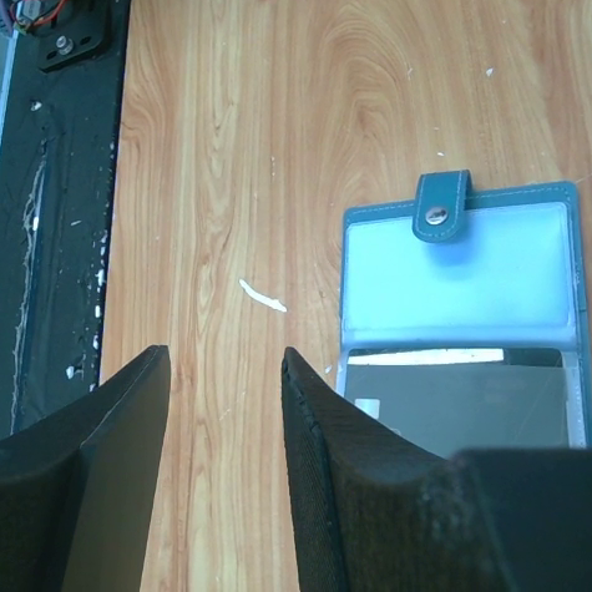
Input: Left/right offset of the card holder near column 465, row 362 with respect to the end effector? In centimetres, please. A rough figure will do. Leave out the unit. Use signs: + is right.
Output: +10
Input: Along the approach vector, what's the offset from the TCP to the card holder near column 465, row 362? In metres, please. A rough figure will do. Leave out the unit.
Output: 0.04
